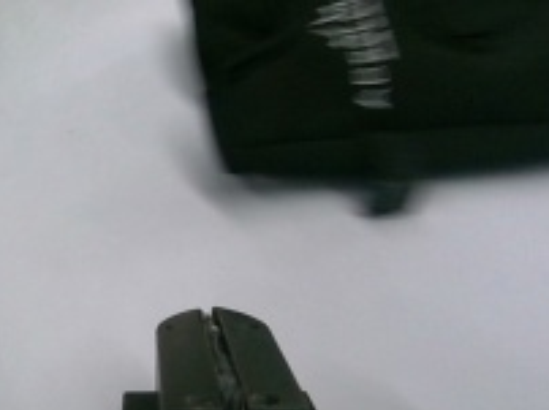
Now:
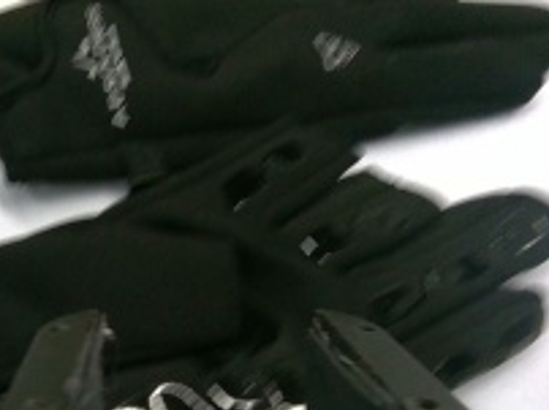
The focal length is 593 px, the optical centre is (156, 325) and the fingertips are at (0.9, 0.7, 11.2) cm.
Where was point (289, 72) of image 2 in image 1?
out of view
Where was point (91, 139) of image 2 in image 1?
[331, 125]
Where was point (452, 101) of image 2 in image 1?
out of view
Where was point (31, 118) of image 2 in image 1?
[262, 97]
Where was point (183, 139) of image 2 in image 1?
[451, 133]
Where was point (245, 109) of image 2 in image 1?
[533, 102]
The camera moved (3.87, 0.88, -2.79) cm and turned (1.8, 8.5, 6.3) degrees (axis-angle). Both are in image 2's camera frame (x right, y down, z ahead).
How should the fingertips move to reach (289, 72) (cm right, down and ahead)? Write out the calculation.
In image 1: out of view, so can't triangulate
Depth ~ 19.8 cm
Right of the camera = (x - centre x) * depth / focal length = (289 - 156) * 19.8 / 593 = 4.4 cm
Down from the camera = (y - centre y) * depth / focal length = (72 - 325) * 19.8 / 593 = -8.4 cm
From the fingertips = (right, down, depth) - fingertips = (4.4, -8.4, 19.8) - (0.9, 0.7, 11.2) = (3.5, -9.1, 8.6) cm
Between the fingers? no
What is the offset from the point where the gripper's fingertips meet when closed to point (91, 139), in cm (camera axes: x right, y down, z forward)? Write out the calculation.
In image 1: (331, 125)
Lens distortion: small
With the camera's turn undone = (331, 125) rotated by (-1.8, -8.5, -6.3) degrees = (217, 138)
Disparity in x = 217 - 91 = 126 px
Pixels from centre = 217 - 156 = 61 px
Depth = (focal length * move right - pixels from centre * move ahead) / disparity = (593 * 3.87 - 61 * (-2.79)) / 126 = (2294.91 - (-170.19)) / 126 = 2465.1 / 126 = 19.6 cm
Right of the camera = (x - centre x) * depth / focal length = (91 - 156) * 19.6 / 593 = -2.1 cm
Down from the camera = (y - centre y) * depth / focal length = (139 - 325) * 19.6 / 593 = -6.1 cm
From the fingertips = (right, down, depth) - fingertips = (-2.1, -6.1, 19.6) - (0.9, 0.7, 11.2) = (-3.0, -6.8, 8.4) cm
Between the fingers? no
